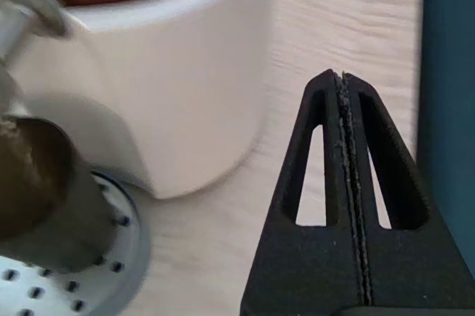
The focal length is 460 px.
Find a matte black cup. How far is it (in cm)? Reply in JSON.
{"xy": [23, 210], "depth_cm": 26.9}
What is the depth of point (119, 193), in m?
0.356
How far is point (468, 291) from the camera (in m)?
0.070
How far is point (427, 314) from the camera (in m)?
0.065
